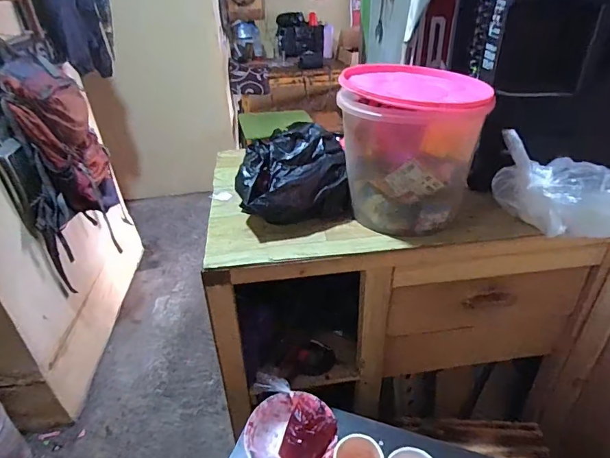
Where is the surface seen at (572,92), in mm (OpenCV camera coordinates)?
(480, -245, 747)

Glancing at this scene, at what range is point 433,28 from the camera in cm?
125.1

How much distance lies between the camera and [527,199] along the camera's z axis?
0.711 metres

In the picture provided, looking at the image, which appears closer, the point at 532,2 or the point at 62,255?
the point at 532,2

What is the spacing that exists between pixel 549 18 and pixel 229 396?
91.9cm

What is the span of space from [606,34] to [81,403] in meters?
2.022

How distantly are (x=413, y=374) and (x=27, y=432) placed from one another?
1.544 metres

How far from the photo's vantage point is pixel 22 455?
60.31 inches

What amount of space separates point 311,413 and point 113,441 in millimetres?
1260

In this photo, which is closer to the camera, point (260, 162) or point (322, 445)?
point (322, 445)

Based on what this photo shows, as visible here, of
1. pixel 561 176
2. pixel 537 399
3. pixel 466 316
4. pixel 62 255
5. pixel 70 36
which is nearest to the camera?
pixel 561 176

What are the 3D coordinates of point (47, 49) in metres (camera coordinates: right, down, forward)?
(-1.130, -0.787, 1.830)

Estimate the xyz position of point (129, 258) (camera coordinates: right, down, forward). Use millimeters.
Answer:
(-966, 164, 2292)

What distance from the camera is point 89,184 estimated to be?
1.599 meters

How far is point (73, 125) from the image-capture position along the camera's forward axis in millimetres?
1570

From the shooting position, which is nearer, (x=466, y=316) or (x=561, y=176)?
(x=561, y=176)

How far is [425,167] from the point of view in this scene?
686 millimetres

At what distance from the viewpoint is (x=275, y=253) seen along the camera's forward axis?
73.8 centimetres

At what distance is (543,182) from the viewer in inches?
27.42

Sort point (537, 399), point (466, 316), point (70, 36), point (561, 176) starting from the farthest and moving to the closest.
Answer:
point (70, 36)
point (537, 399)
point (466, 316)
point (561, 176)

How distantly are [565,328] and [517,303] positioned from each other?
15.6cm

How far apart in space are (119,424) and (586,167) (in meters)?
1.789

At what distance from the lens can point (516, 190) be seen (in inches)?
28.60
